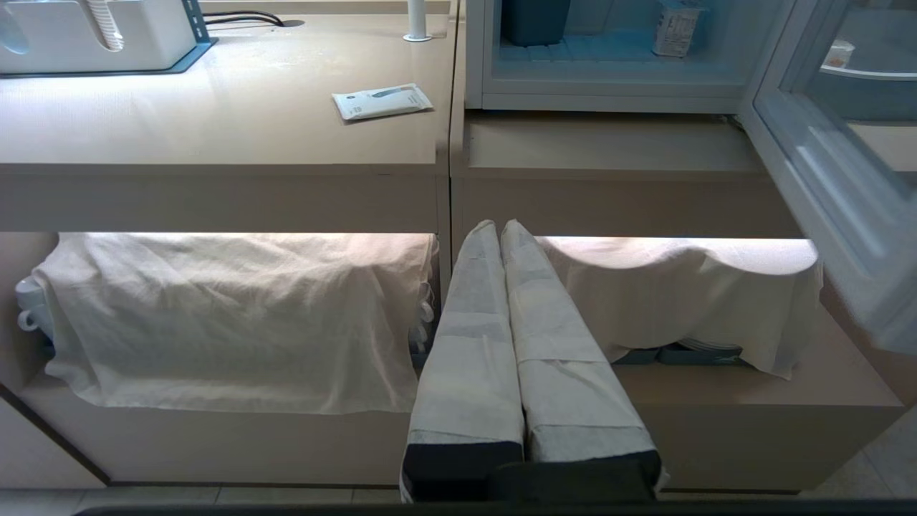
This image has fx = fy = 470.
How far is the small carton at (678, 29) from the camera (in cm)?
59.7
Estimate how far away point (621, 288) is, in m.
0.79
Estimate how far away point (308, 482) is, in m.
1.09
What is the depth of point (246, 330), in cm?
84.6
